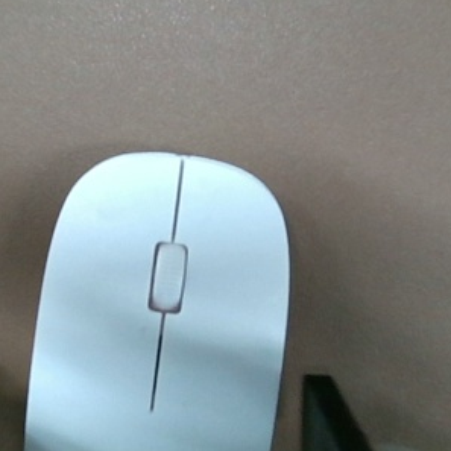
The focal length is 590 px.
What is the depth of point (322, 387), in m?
0.137
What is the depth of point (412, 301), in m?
0.156
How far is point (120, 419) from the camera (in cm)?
13.6
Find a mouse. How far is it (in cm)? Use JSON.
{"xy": [160, 334], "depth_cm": 13.4}
